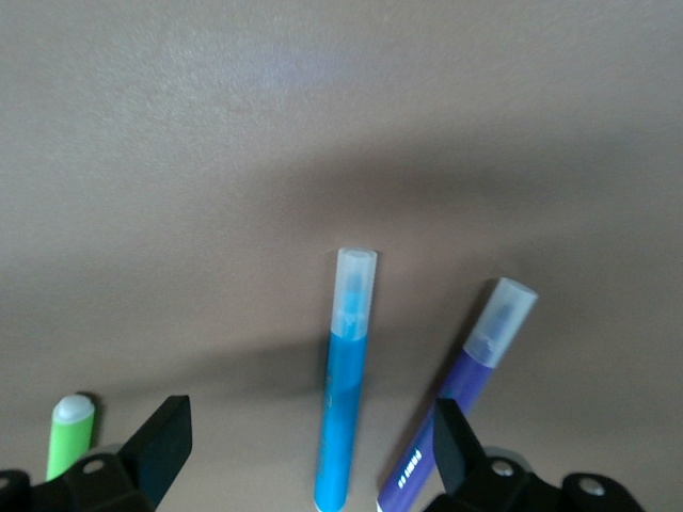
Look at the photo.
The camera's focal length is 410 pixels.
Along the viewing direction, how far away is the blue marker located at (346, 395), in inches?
7
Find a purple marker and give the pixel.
(471, 395)
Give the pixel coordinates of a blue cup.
not in the image
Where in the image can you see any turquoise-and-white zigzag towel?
not in the image
